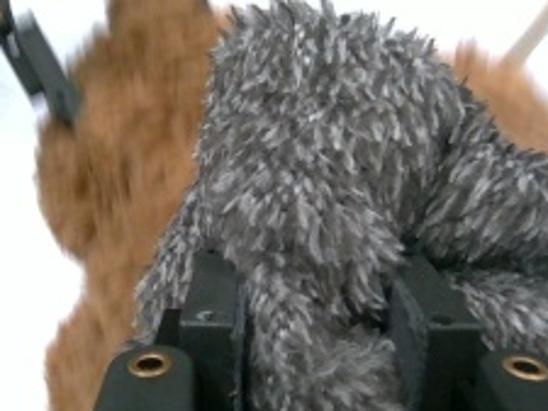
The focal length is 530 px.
Operator: I wonder if the spot at (522, 397) is further away from the camera than the grey cloth at pixel (347, 132).
Robot: No
Operator: Estimate the distance between the camera and the spot at (269, 278). (Unit: centimetres)
Robot: 8.7
Operator: Give me the range from the camera to the spot at (405, 190). (Unit: centimetres)
Robot: 9.5
Operator: What depth does the camera see the spot at (376, 130) at? (Unit: centimetres)
Robot: 9.4
Operator: Give me the range from the camera to the spot at (300, 278). (Unit: centimetres)
Robot: 8.7
Operator: Measure how far the spot at (269, 278) and the grey cloth at pixel (347, 132) are from each other. (Unit: centimetres)
Robot: 2.9
Operator: distance from the spot at (376, 130) to the spot at (522, 397)? (Unit: centimetres)
Robot: 4.9
Operator: Depth of the spot at (415, 285) from the viewer? (Unit: centimetres)
Robot: 8.4
